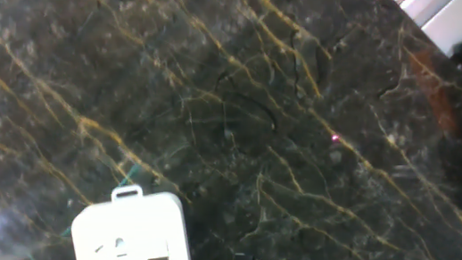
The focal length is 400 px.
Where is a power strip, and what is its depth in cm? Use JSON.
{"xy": [131, 239], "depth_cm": 26.2}
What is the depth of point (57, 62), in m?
0.278
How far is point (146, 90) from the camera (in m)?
0.282
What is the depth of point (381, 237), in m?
0.294
